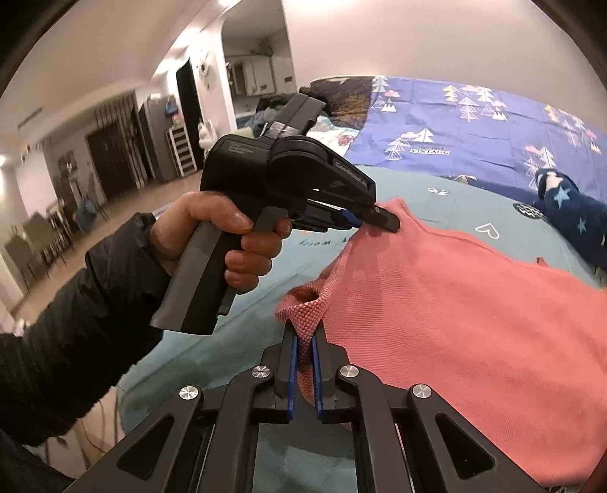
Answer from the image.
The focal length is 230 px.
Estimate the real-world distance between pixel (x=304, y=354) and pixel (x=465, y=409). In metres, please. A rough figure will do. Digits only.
0.10
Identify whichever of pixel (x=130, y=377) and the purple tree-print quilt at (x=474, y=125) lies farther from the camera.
purple tree-print quilt at (x=474, y=125)
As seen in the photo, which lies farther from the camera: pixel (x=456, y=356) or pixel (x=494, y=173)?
pixel (x=494, y=173)
